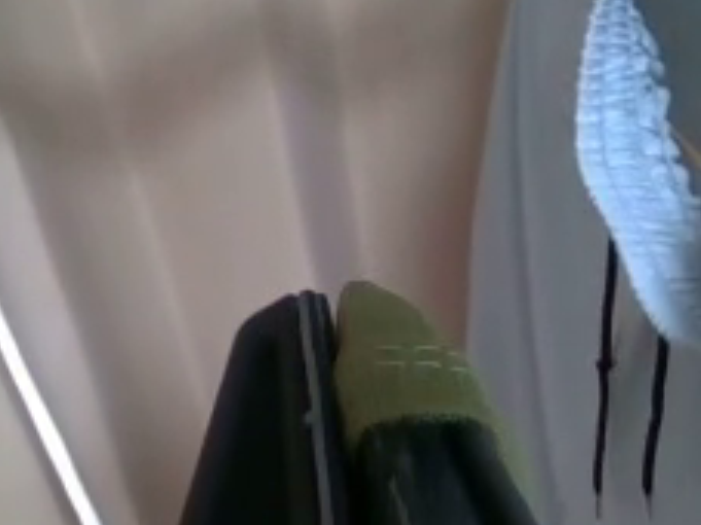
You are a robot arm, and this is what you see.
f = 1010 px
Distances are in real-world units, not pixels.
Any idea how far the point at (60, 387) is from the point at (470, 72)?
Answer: 33.6 centimetres
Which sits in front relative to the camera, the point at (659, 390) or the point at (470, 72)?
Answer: The point at (659, 390)
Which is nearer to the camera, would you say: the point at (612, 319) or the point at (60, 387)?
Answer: The point at (612, 319)
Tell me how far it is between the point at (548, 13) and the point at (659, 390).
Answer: 17.6 centimetres
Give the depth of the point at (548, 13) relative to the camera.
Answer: 46.2 centimetres
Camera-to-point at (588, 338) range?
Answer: 52.8 centimetres
